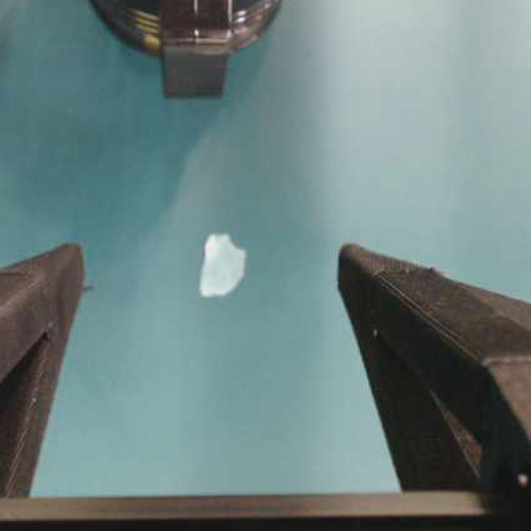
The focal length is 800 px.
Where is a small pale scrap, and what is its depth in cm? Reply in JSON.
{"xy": [223, 266], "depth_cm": 23.0}
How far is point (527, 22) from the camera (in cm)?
25.2
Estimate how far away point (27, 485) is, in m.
0.13
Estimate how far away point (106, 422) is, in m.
0.22
